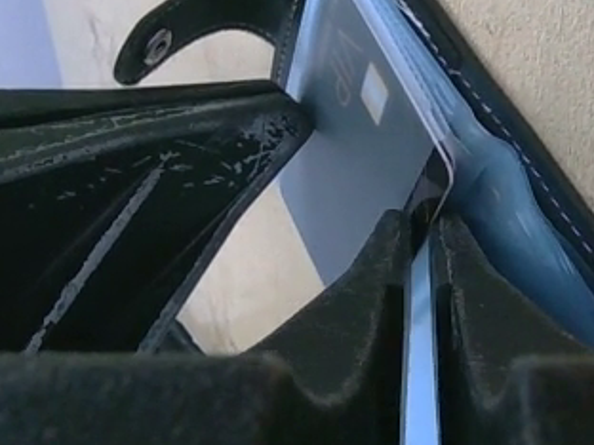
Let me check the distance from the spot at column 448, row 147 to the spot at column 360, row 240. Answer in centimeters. approx 5.2 cm
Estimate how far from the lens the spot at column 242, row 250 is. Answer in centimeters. The spot at column 242, row 250 sits about 30.3 cm away.
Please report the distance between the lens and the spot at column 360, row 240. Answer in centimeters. 18.1 cm, roughly.
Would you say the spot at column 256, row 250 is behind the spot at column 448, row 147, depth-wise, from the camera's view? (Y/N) Y.
